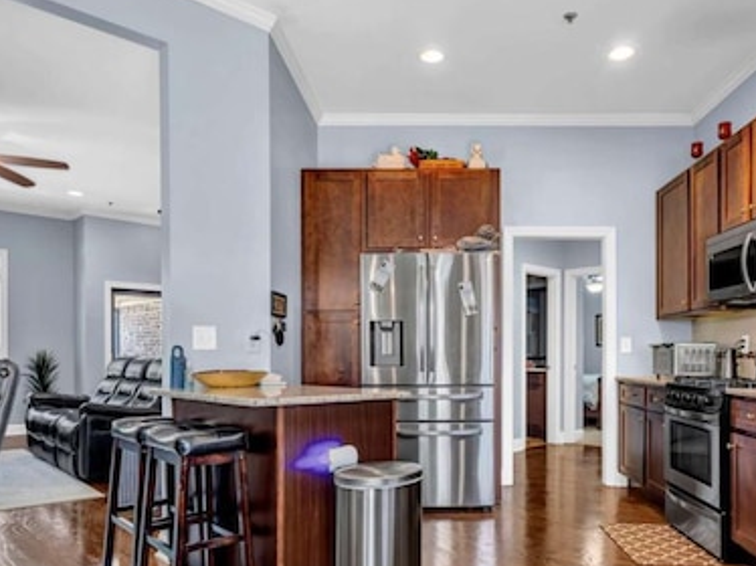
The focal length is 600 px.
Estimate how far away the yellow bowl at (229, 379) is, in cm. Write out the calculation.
Opposite edges: (192, 378), (264, 378)
Real size ≈ 32.8 cm
Size in pixels = 264 - 192 = 72 px
Distance from the camera = focal length · real size / size in pixels = 600 · 32.8 / 72 = 273.3 cm
